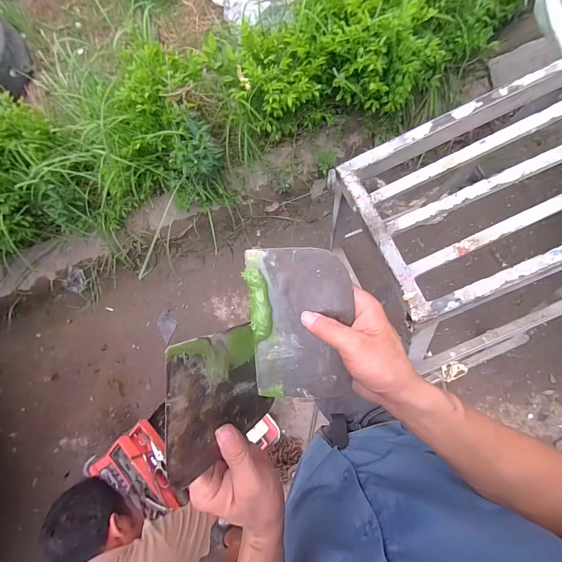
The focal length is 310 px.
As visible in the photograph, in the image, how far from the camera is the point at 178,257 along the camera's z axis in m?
1.696

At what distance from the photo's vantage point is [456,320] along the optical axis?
4.291 ft

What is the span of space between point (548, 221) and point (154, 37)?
7.015 ft

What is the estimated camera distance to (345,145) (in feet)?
5.187

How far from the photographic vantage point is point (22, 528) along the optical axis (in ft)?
4.767

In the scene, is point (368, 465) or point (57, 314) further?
point (57, 314)

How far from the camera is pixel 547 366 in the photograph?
1.209 metres

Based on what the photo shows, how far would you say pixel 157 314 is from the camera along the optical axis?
1.608 meters

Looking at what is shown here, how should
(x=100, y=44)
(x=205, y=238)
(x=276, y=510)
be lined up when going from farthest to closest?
1. (x=100, y=44)
2. (x=205, y=238)
3. (x=276, y=510)

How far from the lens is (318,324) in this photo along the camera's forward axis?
29.0 cm

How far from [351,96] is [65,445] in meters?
2.060

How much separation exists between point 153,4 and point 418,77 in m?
1.493

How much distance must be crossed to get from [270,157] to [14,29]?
5.908 ft

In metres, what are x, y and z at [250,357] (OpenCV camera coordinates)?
(-0.032, 0.080, 0.319)

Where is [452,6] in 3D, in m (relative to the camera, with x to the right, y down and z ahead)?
(0.647, -1.030, 1.166)

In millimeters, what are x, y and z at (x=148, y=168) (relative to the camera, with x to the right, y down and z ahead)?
(-585, -497, 1390)

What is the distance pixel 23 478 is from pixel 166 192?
5.061 feet

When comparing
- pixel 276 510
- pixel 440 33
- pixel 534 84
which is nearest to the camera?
pixel 276 510

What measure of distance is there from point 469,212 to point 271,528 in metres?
1.501

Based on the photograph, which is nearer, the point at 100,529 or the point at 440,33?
the point at 100,529

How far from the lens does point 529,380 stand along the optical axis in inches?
47.83

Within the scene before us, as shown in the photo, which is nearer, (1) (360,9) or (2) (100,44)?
(1) (360,9)

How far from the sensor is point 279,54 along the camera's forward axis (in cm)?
120.7
